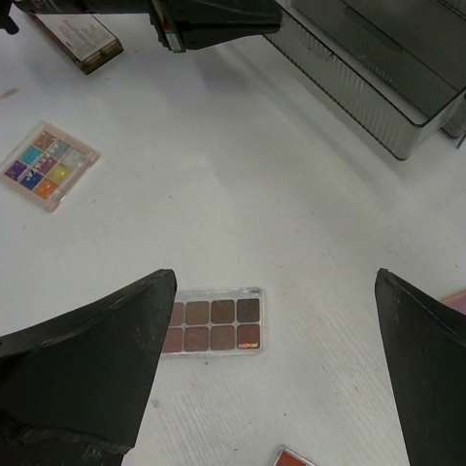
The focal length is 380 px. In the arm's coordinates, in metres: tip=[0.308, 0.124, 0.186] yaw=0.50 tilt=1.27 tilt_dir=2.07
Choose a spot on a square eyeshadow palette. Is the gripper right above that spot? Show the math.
Square eyeshadow palette: at (45, 165)
Going straight down, the gripper lands at: (283, 338)
Offset right in the picture: about -0.232 m
Offset up in the picture: about 0.157 m
Picture right, in the arm's axes = (cos(yaw), sin(yaw)) = (cos(0.50), sin(0.50)) = (0.878, 0.479)
Picture up, in the arm's axes = (-sin(yaw), cos(yaw)) = (-0.479, 0.878)
Move = offset right * picture right + offset up * picture up = -0.232 * (0.878, 0.479) + 0.157 * (-0.479, 0.878) = (-0.279, 0.027) m
Goal = tip + move = (0.308, 0.124) + (-0.279, 0.027) = (0.029, 0.151) m
Length of the move = sqrt((-0.279)^2 + 0.027^2) = 0.280 m
Lined up (within 0.02 m)? 0.280 >= 0.02, so no
